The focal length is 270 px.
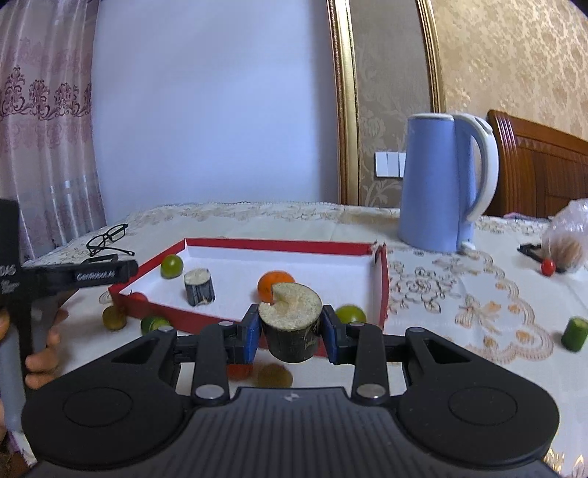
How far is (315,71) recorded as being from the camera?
912mm

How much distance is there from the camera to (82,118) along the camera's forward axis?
3.351ft

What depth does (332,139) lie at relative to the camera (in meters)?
1.002

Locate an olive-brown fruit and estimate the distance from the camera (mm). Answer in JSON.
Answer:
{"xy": [115, 318], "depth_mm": 258}

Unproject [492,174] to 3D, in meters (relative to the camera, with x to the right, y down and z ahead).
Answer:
(0.294, -0.103, 0.312)

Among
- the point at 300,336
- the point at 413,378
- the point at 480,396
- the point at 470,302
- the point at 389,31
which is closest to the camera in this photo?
the point at 480,396

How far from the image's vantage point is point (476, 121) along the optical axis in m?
0.308

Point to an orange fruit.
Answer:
[268, 284]

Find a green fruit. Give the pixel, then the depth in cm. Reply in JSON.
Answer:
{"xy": [172, 267], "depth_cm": 37.4}

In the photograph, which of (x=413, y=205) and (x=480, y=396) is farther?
(x=413, y=205)

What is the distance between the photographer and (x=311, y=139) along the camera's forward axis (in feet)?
3.322

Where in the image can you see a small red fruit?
(548, 267)

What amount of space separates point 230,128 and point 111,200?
759 mm

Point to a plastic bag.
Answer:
(568,235)

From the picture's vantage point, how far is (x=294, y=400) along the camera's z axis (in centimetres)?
5.4

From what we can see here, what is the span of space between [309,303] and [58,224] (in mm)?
1429

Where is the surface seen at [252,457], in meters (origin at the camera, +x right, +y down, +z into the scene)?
(-0.007, 0.038, 0.038)

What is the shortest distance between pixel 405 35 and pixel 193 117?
0.922 m

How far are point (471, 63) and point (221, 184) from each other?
1195 millimetres

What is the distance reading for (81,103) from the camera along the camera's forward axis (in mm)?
990

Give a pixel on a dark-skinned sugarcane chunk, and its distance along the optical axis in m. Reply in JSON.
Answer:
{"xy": [291, 324], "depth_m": 0.121}

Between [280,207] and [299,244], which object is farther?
[280,207]

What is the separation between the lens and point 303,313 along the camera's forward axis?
126mm
